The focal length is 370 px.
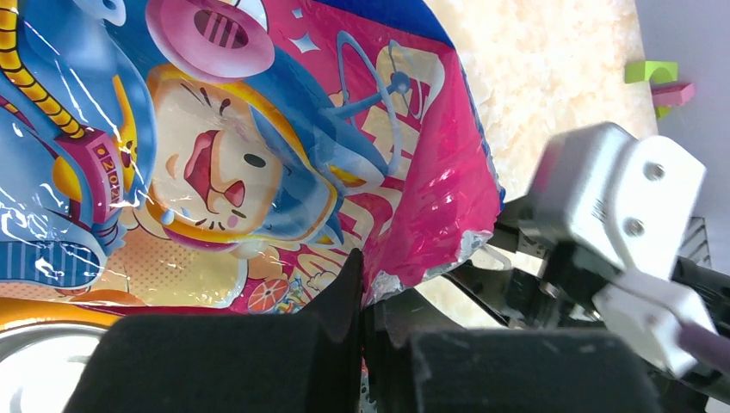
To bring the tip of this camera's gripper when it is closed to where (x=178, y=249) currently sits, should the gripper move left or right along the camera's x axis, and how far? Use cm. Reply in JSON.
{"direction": "left", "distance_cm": 9.0}

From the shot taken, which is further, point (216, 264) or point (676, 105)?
point (676, 105)

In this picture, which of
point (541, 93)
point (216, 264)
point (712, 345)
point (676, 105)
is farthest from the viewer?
point (676, 105)

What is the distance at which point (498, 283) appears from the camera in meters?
0.190

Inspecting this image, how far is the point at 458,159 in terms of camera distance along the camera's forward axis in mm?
107

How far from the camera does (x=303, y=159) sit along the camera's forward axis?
0.164 m

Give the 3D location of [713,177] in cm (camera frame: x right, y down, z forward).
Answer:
(54.2, -4.6, 58.3)

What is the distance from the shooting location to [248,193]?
17.5 cm

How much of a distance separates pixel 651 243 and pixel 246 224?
0.158 metres

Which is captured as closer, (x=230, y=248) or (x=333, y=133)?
(x=333, y=133)

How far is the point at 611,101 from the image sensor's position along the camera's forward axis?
495 mm

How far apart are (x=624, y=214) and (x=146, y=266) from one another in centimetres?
19.0

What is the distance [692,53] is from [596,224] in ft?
2.033

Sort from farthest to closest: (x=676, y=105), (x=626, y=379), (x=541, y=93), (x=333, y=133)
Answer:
(x=676, y=105) → (x=541, y=93) → (x=333, y=133) → (x=626, y=379)

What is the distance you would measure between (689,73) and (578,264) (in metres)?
0.630

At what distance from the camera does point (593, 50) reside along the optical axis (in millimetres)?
470

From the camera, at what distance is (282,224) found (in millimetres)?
173

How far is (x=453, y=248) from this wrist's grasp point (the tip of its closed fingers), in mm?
56

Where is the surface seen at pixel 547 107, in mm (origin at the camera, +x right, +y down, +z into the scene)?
(212, -120, 445)

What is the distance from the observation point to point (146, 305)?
171mm

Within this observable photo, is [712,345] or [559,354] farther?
[712,345]

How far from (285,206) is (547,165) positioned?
0.111 metres

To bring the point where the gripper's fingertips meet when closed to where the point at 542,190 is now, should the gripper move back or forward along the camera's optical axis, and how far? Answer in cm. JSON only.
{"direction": "back", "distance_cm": 2.1}

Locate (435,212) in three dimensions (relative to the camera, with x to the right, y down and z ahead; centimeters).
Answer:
(1.8, 0.2, 10.3)

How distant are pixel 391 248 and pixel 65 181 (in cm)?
14.8

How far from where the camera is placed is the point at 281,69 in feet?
0.484

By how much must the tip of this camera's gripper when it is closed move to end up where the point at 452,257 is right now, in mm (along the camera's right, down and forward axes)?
(21, -6, -52)
